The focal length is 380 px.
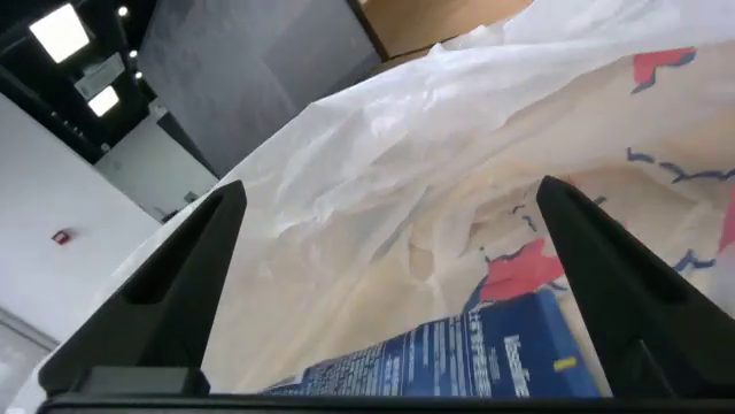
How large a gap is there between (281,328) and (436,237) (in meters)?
0.112

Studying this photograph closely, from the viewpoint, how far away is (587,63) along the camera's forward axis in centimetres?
16.3

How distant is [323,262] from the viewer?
0.206 metres

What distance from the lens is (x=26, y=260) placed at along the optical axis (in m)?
2.547

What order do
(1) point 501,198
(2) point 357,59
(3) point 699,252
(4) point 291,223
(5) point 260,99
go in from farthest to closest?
(5) point 260,99 → (2) point 357,59 → (1) point 501,198 → (4) point 291,223 → (3) point 699,252

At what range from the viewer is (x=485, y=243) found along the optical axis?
222mm

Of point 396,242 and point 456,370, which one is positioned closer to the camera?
point 456,370

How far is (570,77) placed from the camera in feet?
0.563

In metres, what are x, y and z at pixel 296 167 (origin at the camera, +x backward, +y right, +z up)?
(-0.192, -0.035, 0.020)

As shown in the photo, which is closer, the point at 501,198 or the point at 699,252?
the point at 699,252

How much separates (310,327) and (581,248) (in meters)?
0.154

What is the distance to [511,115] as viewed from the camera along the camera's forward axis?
0.197 meters

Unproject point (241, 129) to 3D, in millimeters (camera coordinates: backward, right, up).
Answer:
(-639, -210, 132)

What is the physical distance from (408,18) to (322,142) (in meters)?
0.369

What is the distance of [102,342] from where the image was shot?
0.213 feet

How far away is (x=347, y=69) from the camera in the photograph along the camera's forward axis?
439 mm

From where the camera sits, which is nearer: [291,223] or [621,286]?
[621,286]

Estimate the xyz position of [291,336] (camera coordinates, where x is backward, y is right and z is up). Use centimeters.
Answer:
(-20.4, -4.0, -7.0)

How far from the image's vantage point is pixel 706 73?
151mm

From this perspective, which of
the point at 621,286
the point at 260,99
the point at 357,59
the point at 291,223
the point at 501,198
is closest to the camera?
the point at 621,286

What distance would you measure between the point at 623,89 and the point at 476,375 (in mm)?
144

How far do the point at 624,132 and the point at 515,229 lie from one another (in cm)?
7.1

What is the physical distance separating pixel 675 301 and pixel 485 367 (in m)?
0.085
